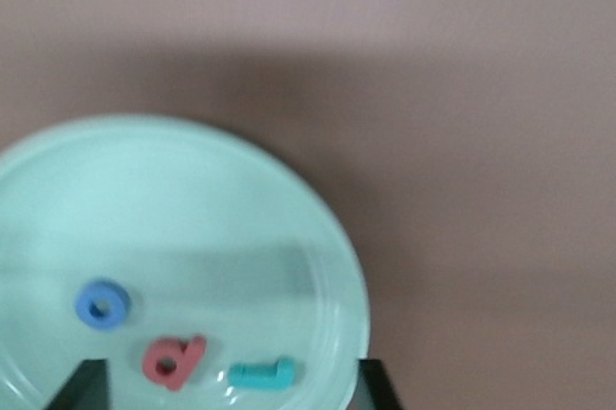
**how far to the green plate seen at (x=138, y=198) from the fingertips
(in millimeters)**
around 110 mm

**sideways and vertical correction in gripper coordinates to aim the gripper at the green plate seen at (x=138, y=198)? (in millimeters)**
48 mm to the left / 44 mm up

